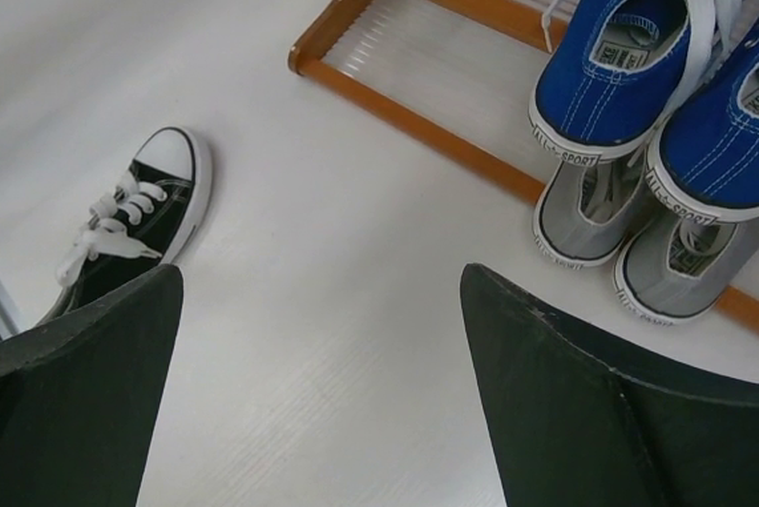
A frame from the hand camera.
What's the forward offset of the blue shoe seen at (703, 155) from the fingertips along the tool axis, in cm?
about 9.5 cm
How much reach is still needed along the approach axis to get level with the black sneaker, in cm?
about 21.6 cm
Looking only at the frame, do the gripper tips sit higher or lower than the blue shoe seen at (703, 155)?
lower
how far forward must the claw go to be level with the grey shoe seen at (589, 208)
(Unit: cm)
about 14.9 cm
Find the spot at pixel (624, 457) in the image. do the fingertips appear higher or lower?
higher
